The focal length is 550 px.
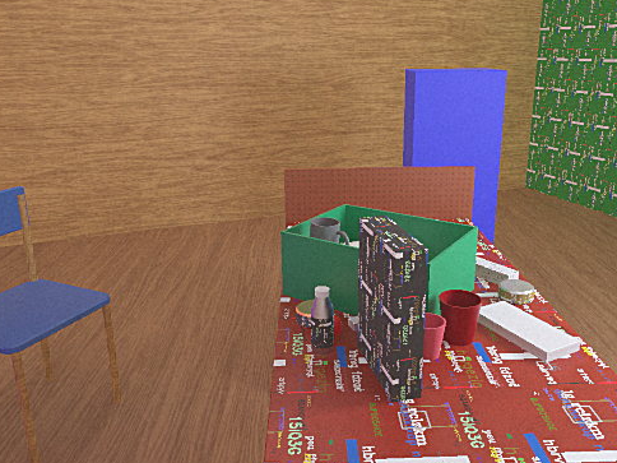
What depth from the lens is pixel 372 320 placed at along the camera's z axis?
3.488 feet

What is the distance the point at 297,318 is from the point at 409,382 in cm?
35.5

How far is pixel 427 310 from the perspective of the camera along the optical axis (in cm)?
119.6

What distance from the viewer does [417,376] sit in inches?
39.13

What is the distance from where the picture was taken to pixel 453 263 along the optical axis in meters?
1.28

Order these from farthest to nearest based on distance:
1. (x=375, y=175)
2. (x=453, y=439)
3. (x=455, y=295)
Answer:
(x=375, y=175), (x=455, y=295), (x=453, y=439)

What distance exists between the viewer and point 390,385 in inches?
39.22

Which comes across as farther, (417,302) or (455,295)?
(455,295)

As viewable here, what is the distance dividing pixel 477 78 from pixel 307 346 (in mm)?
1689

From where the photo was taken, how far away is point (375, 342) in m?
1.06

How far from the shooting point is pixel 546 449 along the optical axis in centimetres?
87.4

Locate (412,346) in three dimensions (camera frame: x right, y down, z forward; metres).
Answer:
(0.182, 0.200, 0.971)

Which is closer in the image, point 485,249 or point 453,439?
point 453,439

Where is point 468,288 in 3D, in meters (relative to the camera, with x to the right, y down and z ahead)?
(0.409, 0.147, 1.407)

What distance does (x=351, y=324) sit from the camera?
1.26 meters

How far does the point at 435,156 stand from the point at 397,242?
5.437 ft

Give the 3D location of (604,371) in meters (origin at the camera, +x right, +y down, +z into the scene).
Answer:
(0.577, 0.273, 1.070)

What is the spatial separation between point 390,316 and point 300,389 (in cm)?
22.9

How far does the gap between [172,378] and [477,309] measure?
1664 mm

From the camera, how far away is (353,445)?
2.945 feet

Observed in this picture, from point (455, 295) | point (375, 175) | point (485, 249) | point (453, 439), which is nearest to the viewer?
point (453, 439)

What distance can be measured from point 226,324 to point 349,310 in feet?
5.49
